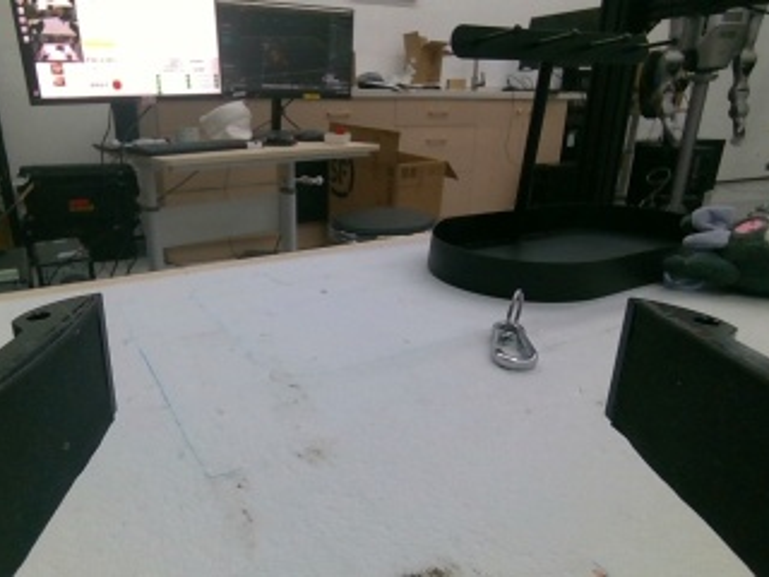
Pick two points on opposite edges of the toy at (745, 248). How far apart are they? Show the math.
Real size ≈ 5.5 cm
Edges: (739, 288), (750, 217)
Apparent size = √((750 - 739)² + (288 - 217)²) = 72 px
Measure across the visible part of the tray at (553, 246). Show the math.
Real size ≈ 17.9 cm
Edges: (428, 254), (664, 254)
Apparent size = 664 - 428 = 236 px
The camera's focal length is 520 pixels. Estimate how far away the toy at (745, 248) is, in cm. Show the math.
Distance from the camera = focal length · real size / apparent size = 520 · 5.5 / 72 = 39.7 cm
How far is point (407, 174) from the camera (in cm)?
224.6
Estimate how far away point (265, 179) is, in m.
2.28
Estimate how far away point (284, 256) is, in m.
0.50
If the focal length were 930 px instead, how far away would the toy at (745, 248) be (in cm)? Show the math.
Distance from the camera = focal length · real size / apparent size = 930 · 5.5 / 72 = 71.0 cm
